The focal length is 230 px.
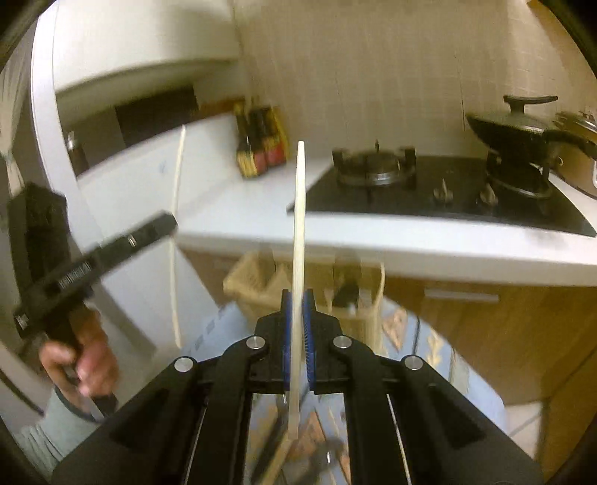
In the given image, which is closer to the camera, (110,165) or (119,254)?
(119,254)

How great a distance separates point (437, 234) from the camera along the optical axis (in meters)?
0.31

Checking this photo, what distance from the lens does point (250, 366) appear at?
0.229ft

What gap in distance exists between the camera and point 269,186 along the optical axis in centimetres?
66.7

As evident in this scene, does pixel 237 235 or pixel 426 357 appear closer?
pixel 426 357

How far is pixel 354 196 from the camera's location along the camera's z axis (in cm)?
46.9

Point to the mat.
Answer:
[321, 454]

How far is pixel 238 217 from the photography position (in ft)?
1.75

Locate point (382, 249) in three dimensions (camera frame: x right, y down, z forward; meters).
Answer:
(0.124, 0.009, 0.321)

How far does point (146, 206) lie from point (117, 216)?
92 millimetres

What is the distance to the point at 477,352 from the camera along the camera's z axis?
0.37 metres

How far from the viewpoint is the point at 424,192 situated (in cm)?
41.7

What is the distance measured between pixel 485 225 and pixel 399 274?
0.18m

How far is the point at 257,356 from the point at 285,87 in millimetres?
956

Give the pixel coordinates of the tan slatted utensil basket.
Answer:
[253,287]

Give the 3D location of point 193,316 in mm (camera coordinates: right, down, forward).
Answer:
(-341, 241, 671)

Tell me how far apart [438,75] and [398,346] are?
80.9cm

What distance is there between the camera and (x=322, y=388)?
67 millimetres
